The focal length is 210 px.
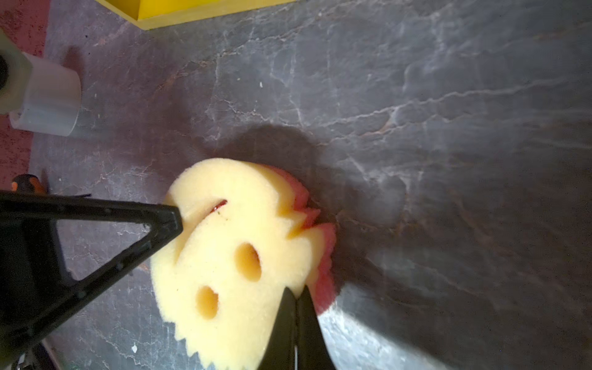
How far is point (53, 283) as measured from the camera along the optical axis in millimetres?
106

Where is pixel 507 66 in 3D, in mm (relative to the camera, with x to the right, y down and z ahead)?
(91, -44, 87)

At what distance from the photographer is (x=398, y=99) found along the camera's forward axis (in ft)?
0.347

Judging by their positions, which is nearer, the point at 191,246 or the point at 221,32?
the point at 191,246

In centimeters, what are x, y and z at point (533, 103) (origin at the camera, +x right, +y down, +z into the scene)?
(9.7, -2.8, 8.3)

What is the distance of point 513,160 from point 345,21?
10.5cm

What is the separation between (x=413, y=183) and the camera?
101 mm

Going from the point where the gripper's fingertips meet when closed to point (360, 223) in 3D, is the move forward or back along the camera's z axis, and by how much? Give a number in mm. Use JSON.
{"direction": "forward", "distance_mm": 17}

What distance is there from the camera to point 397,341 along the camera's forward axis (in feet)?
0.333

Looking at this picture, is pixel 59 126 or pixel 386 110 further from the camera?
pixel 59 126

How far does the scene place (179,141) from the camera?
185 mm

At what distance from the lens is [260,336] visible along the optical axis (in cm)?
9.1

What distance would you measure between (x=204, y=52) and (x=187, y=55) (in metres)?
0.023

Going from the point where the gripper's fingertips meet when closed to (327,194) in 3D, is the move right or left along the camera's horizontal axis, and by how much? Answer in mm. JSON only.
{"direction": "right", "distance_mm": 22}

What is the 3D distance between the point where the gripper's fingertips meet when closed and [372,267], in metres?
0.046

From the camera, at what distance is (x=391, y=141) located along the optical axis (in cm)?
10.7

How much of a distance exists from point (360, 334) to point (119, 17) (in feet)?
1.234

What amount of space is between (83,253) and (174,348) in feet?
0.627

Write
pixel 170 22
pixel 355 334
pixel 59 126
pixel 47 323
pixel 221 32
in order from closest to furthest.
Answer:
pixel 47 323 → pixel 355 334 → pixel 221 32 → pixel 170 22 → pixel 59 126

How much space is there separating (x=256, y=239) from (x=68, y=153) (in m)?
0.372

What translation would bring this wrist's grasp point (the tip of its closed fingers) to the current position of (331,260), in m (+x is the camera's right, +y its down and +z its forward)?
(0.023, -0.008, 0.022)

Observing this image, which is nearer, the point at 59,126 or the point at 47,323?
the point at 47,323

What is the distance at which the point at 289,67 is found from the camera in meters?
0.136

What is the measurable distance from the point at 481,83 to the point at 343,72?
0.064 m

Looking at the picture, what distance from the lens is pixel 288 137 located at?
13.4 cm

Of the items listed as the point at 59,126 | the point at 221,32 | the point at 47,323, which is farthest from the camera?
the point at 59,126

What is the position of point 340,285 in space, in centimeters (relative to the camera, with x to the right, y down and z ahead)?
(2.7, 5.5, 11.5)
